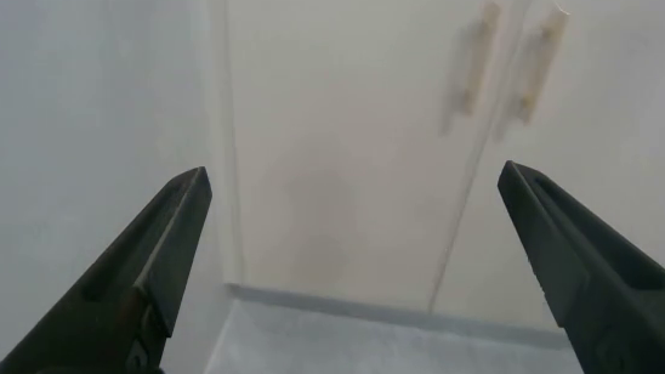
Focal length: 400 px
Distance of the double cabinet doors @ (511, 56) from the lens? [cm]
The camera is 53.7 cm from the double cabinet doors @ (511, 56).

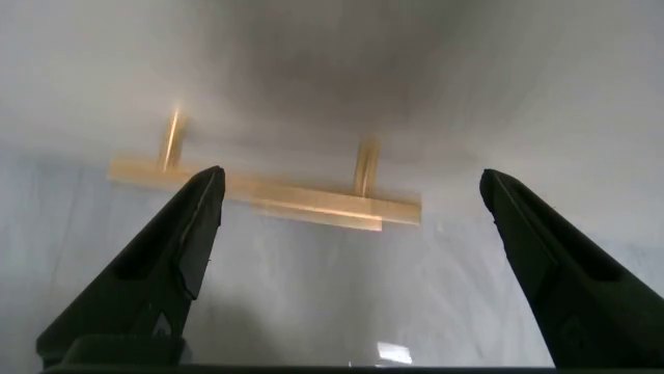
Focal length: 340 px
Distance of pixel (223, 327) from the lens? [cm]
The camera is 55.4 cm from pixel (223, 327).

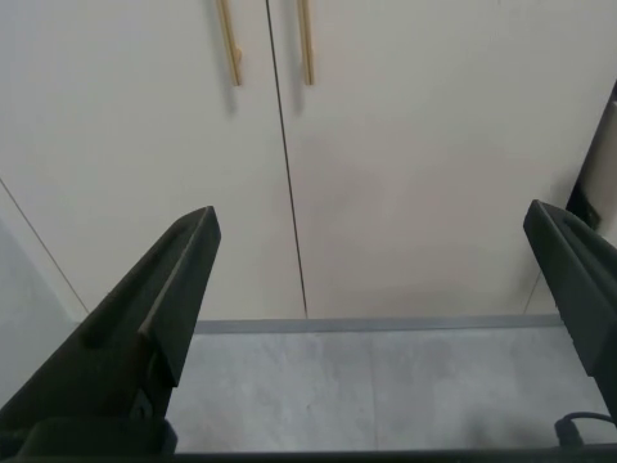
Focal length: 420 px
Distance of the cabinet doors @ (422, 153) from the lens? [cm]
The camera is 53.8 cm from the cabinet doors @ (422, 153).

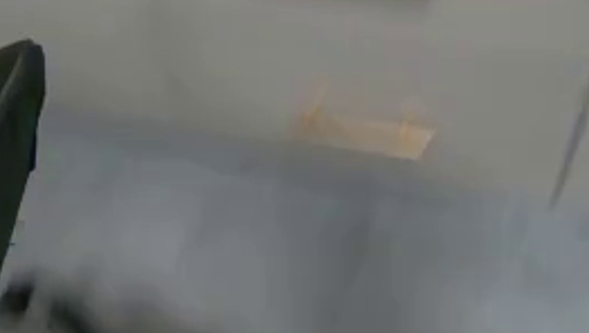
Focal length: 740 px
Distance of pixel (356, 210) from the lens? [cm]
The camera is 87.0 cm from pixel (356, 210).

